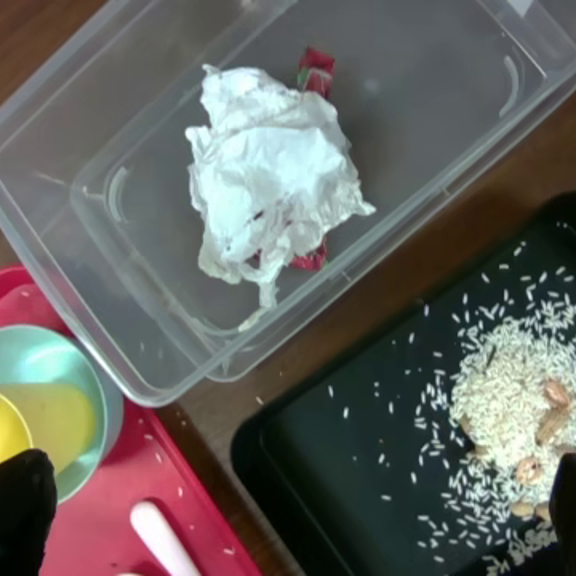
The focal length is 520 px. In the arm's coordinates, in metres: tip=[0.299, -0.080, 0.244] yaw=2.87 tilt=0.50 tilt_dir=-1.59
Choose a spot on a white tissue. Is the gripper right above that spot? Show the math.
White tissue: at (272, 170)
Where the gripper would land: (355, 358)
Gap right in the image ≈ -0.047 m
Gap up in the image ≈ 0.116 m
Image right, in the arm's axes = (cos(yaw), sin(yaw)) = (cos(2.87), sin(2.87)) = (-0.963, 0.268)
Image up, in the arm's axes = (-sin(yaw), cos(yaw)) = (-0.268, -0.963)
Move = gap right · image right + gap up · image up = -0.047 · (-0.963, 0.268) + 0.116 · (-0.268, -0.963) = (0.014, -0.124) m
Goal = tip + move = (0.299, -0.080) + (0.014, -0.124) = (0.313, -0.204) m
Length of the move = √(0.014² + (-0.124)²) = 0.125 m
Lined up (within 0.02 m)? 0.125 ≥ 0.02, so no
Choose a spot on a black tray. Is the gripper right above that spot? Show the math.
Black tray: at (316, 479)
Where the gripper would land: (355, 358)
Gap right in the image ≈ -0.026 m
Gap up in the image ≈ -0.081 m
Image right, in the arm's axes = (cos(yaw), sin(yaw)) = (cos(2.87), sin(2.87)) = (-0.963, 0.268)
Image up, in the arm's axes = (-sin(yaw), cos(yaw)) = (-0.268, -0.963)
Move = gap right · image right + gap up · image up = -0.026 · (-0.963, 0.268) + (-0.081) · (-0.268, -0.963) = (0.047, 0.071) m
Goal = tip + move = (0.299, -0.080) + (0.047, 0.071) = (0.346, -0.009) m
Length of the move = √(0.047² + 0.071²) = 0.085 m
Lined up (within 0.02 m)? 0.085 ≥ 0.02, so no
